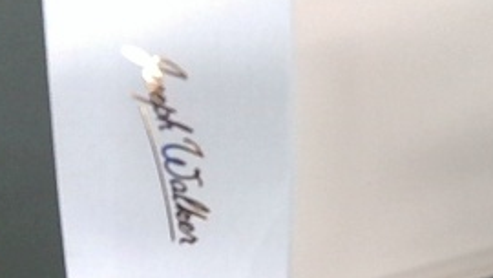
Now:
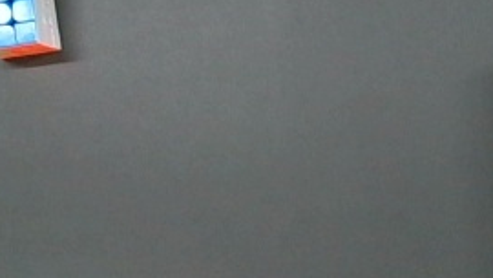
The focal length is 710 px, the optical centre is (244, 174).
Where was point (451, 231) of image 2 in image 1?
hidden
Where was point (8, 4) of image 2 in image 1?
out of view
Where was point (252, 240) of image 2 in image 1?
out of view
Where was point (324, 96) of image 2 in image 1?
out of view
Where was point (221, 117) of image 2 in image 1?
out of view
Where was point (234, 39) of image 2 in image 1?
out of view
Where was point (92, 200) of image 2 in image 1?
out of view
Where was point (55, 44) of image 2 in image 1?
out of view
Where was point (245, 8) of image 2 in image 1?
out of view
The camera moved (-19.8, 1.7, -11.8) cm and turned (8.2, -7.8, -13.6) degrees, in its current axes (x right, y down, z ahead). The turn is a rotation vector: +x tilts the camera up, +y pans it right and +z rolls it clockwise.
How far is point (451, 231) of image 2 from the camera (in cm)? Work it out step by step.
Match in image 1: hidden, so can't triangulate
Depth ≈ 60.1 cm
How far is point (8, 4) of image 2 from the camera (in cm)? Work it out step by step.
Match in image 1: out of view, so can't triangulate
Depth ≈ 56.3 cm
